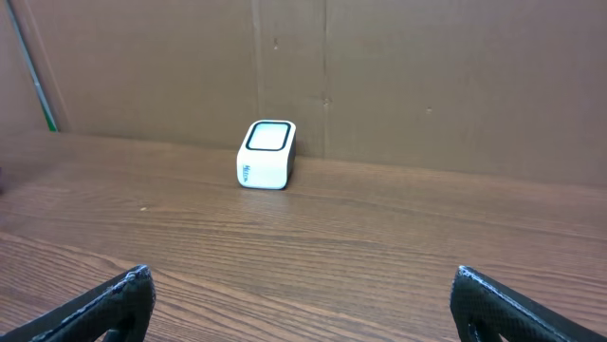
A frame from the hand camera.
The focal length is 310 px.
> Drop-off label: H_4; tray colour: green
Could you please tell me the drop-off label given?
H_4
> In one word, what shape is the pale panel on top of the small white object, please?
Square
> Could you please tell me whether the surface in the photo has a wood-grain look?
Yes, it does.
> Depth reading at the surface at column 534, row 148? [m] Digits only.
0.521
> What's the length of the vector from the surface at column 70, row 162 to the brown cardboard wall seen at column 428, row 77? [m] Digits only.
0.755
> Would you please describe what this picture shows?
A small white object with a pale, dark-edged panel on top sits on a brown wood-grain surface in front of a brown wall, with two dark gripper fingers at the lower edge.
